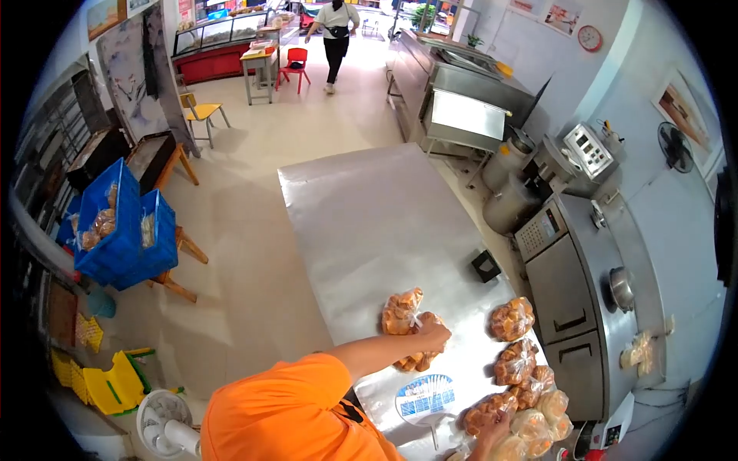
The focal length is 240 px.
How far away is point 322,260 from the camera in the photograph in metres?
0.884

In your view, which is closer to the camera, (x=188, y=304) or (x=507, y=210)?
(x=188, y=304)

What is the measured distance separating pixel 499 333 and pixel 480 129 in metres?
1.682

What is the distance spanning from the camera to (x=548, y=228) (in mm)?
1466

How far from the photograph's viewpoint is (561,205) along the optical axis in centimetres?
138.8

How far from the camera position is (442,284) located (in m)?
0.920

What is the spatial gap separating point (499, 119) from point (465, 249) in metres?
1.411

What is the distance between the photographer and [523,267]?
6.112 feet

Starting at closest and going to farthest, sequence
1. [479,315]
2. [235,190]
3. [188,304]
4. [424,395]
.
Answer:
[424,395] → [479,315] → [188,304] → [235,190]

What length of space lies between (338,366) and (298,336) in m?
1.415

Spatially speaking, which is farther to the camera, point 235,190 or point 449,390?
point 235,190

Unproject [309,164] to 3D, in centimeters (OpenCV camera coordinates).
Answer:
(-31.1, -31.1, 114.5)

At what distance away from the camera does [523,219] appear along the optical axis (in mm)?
1802

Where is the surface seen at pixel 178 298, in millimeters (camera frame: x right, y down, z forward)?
(-1164, 435, 1032)

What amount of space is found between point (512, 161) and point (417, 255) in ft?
5.460

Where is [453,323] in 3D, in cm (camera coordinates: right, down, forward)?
(32.3, 38.0, 83.6)

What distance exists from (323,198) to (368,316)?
1.753 feet

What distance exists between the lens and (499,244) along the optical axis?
2017 millimetres

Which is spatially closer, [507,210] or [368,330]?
[368,330]

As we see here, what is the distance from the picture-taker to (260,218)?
5.873ft

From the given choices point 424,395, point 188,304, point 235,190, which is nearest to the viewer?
point 424,395

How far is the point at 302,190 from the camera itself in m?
1.024

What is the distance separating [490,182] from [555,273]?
107.0 cm
